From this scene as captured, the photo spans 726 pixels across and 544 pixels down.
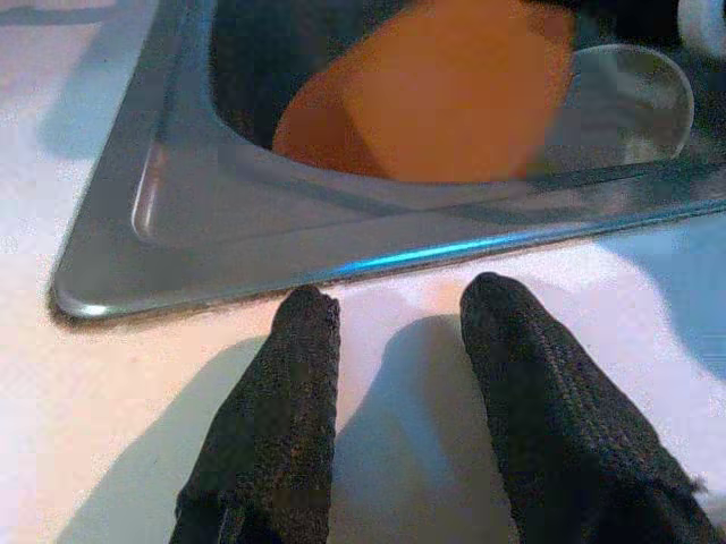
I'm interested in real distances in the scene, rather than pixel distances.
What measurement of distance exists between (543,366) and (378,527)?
4.8 centimetres

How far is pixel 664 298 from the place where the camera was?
121 millimetres

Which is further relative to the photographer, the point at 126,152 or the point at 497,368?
the point at 126,152

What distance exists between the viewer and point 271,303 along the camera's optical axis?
12.2cm

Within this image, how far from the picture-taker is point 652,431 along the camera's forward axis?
0.061 m

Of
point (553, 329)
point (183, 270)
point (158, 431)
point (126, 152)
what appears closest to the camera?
point (553, 329)

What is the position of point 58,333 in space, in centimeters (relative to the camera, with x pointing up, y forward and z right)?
(-1.5, 12.0, -8.2)

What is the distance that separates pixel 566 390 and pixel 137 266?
0.115 metres

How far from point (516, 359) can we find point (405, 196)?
3.26 inches

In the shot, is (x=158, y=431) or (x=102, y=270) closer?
(x=158, y=431)

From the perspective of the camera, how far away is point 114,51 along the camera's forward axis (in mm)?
235

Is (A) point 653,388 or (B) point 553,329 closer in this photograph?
(B) point 553,329

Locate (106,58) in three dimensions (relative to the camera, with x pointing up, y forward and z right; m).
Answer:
(0.112, 0.230, -0.133)

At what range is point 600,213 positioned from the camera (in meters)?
0.136

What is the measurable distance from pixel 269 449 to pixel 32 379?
0.088 metres

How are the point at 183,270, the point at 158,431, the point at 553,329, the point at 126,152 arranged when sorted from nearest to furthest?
1. the point at 553,329
2. the point at 158,431
3. the point at 183,270
4. the point at 126,152

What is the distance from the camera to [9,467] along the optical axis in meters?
0.101

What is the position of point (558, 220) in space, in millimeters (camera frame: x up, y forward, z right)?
(17, 135, 57)

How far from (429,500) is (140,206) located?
122mm

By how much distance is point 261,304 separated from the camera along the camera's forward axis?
122 millimetres

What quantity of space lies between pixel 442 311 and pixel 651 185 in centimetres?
8.3

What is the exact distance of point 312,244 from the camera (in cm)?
13.4

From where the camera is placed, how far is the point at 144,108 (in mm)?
189
